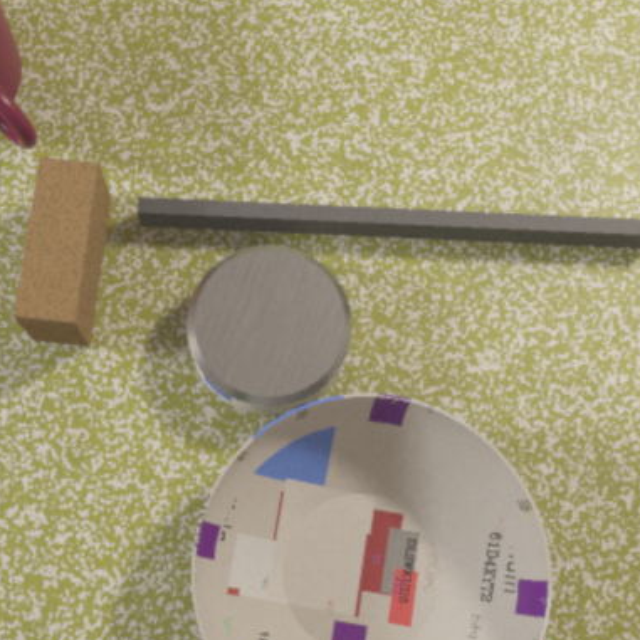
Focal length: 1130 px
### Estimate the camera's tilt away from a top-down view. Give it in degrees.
14

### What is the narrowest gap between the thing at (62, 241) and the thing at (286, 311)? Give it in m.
0.05

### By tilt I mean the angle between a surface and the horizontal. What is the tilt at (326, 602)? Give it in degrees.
0

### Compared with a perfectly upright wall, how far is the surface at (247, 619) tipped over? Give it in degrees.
56

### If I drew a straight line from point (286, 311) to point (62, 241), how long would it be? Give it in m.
0.12

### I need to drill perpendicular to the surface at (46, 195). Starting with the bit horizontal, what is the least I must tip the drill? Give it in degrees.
90

